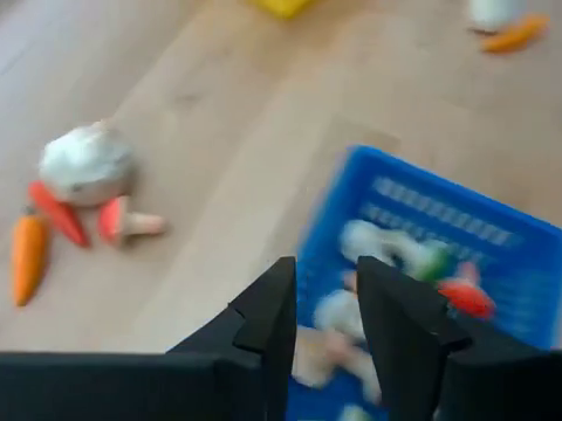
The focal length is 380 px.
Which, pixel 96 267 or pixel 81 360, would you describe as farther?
pixel 96 267

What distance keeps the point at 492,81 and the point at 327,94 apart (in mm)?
126

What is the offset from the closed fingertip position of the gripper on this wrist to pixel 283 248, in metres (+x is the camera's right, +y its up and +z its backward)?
(-0.011, -0.003, -0.120)

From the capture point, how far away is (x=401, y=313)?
0.074 m

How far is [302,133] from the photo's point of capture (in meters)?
0.262

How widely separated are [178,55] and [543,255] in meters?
0.273

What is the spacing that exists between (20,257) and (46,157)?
0.059 metres

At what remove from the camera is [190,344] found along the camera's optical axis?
0.061 meters

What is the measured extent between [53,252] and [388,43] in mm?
279

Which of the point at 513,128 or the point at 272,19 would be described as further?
the point at 272,19

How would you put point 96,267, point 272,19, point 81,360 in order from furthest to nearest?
point 272,19 → point 96,267 → point 81,360

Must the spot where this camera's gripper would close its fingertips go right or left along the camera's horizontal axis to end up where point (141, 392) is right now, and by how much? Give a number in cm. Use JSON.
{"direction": "left", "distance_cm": 2.6}

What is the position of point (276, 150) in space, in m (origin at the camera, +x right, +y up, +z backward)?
(-0.003, 0.041, -0.257)

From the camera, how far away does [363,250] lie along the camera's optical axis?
20.4cm

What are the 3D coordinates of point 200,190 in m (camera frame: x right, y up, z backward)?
(-0.051, 0.013, -0.246)

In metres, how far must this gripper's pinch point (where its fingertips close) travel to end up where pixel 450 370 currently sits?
0.055

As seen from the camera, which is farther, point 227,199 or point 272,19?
point 272,19

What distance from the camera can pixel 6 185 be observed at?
0.248 metres

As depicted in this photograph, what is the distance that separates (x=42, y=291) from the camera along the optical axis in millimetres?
220

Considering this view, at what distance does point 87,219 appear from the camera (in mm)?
237

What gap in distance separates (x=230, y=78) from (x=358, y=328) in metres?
0.198

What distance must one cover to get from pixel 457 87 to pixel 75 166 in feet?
0.859

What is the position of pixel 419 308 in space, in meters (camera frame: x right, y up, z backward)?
(0.027, -0.019, -0.072)

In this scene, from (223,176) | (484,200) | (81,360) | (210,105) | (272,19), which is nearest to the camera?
(81,360)

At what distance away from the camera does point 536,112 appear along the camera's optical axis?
0.881ft

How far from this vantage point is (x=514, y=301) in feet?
0.602

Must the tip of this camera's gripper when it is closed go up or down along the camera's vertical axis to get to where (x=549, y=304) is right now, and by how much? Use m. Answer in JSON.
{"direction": "down", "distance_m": 0.021}
